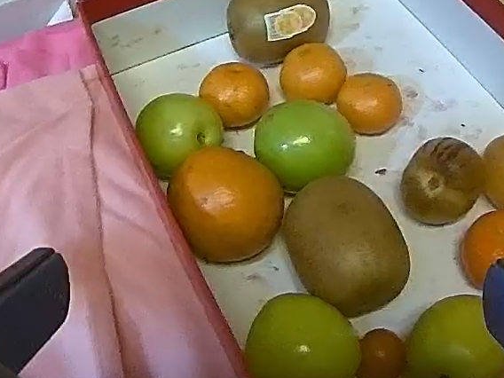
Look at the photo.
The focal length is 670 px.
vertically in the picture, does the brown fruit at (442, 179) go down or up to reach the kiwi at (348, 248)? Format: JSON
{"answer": "down"}
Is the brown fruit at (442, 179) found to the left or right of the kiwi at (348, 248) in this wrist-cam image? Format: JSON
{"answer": "right"}
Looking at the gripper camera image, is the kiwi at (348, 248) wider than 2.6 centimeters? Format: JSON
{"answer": true}
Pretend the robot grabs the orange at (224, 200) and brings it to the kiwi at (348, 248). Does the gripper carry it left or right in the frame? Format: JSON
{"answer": "right"}
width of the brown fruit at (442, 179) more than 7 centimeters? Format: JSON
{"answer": false}
